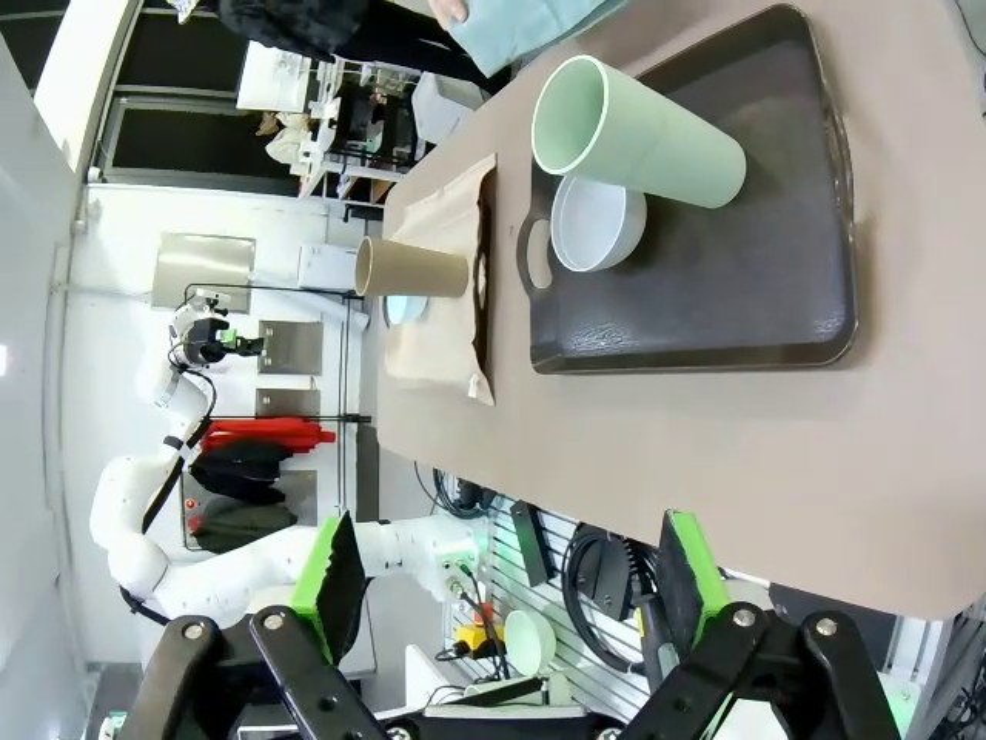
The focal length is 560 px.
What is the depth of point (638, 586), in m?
0.69
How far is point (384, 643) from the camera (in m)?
4.07
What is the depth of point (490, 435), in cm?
77.6
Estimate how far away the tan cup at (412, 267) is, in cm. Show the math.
Actual size ≈ 7.0 cm
Edge pixels: (412, 247), (412, 295)
Size in pixels = 295 - 247 = 48 px
Depth = focal length · actual size / size in pixels = 560 · 7.0 / 48 = 81.7 cm
